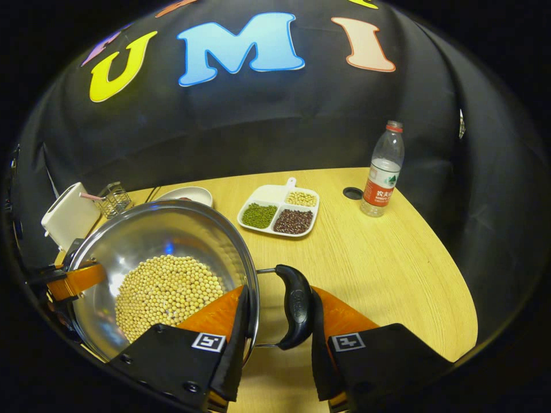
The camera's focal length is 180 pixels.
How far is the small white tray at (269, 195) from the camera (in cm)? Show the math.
True size ≈ 16.7 cm
Opposite edges: (248, 198), (317, 212)
Size in the image = √((317 - 248)² + (212 - 198)²) = 70 px
Depth = focal length · true size / size in the image = 180 · 16.7 / 70 = 42.9 cm
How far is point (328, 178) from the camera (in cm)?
53.4
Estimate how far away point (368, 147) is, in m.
0.530
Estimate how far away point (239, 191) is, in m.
0.505
